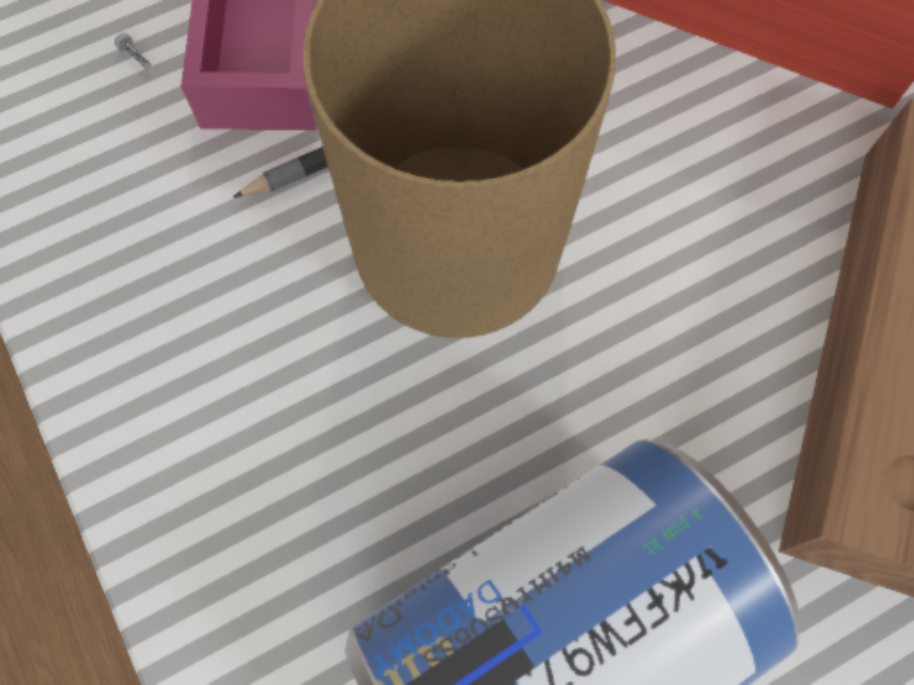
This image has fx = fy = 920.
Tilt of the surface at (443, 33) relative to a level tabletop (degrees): 89 deg
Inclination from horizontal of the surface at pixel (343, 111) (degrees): 89 deg
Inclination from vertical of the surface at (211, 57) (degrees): 2 deg
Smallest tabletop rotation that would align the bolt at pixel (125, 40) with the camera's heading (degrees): 45 deg
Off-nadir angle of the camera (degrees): 20 deg
